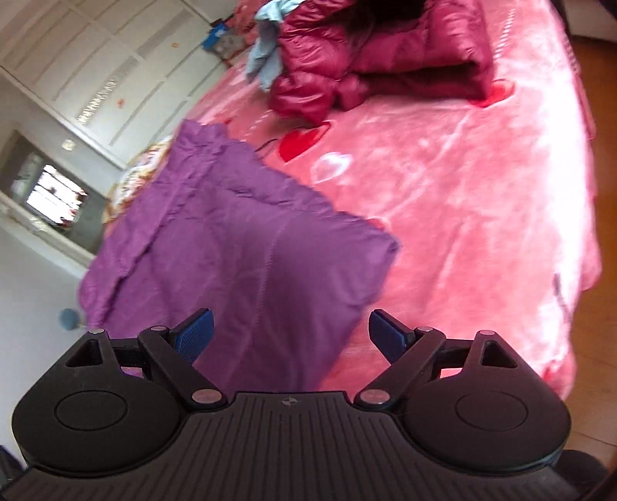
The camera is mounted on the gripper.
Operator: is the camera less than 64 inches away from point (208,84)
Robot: nope
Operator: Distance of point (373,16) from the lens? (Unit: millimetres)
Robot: 270 millimetres
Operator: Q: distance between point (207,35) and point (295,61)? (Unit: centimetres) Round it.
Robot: 265 centimetres
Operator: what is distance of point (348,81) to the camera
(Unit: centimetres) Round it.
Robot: 32 centimetres
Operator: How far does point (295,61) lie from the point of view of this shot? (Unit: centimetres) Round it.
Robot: 29 centimetres
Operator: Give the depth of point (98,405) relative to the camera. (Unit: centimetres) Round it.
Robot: 5 centimetres
